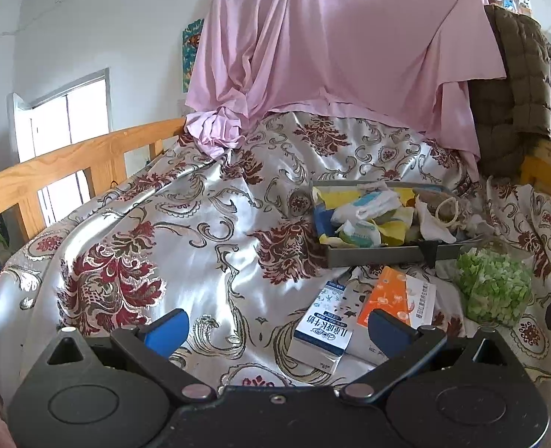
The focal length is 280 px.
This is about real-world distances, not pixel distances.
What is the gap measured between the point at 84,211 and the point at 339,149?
2.017 ft

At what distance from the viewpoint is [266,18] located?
0.940 metres

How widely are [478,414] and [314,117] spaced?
85.3cm

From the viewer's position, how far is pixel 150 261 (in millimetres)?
276

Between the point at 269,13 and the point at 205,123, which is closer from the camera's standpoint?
the point at 205,123

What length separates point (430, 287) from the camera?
30.5cm

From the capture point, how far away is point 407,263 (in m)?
0.401

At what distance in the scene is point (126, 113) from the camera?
126.0 centimetres

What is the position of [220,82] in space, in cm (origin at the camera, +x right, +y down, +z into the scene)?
(-23.2, -60.1, 105.7)

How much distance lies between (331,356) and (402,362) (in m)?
0.180

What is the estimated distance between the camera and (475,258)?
0.333 meters

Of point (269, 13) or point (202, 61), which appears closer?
point (269, 13)

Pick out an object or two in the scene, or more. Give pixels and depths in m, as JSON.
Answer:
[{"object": "wooden bed rail", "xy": [64, 167], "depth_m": 0.384}, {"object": "pink sheet", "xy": [335, 52], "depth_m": 0.939}, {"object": "grey tray", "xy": [376, 257], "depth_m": 0.400}, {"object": "orange-and-white tissue box", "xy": [396, 298], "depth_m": 0.281}, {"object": "blue-and-white milk carton", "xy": [324, 332], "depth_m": 0.244}]

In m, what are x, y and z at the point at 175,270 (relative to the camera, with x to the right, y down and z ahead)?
(-0.106, 0.048, 0.278)

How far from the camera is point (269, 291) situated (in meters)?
0.339

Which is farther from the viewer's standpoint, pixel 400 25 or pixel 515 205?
pixel 400 25

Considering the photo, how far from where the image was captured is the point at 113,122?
4.239 feet

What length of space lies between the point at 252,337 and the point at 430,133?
940mm
